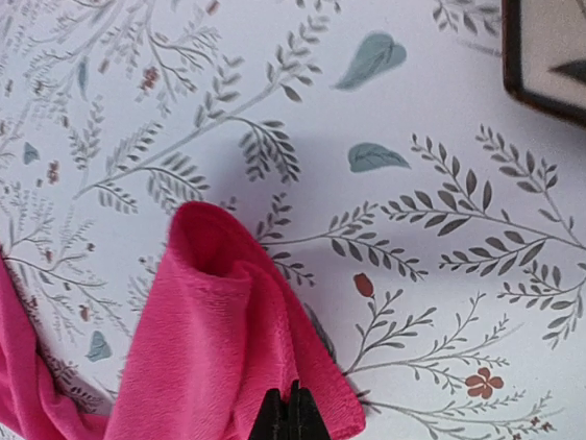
distance from pixel (560, 25) to the towel seen at (210, 347): 0.17 m.
depth reading for the towel seen at (210, 347): 0.12 m.
the board seen at (564, 45) camera range: 0.09 m.
larger camera distance pixel (560, 25) or pixel (300, 84): Pixel (300, 84).
pixel (486, 267) camera depth: 0.11 m.
pixel (530, 306)/pixel (139, 416) farther from lens: Pixel (139, 416).
d(pixel (42, 11), the board seen at (564, 45)): 0.37 m.
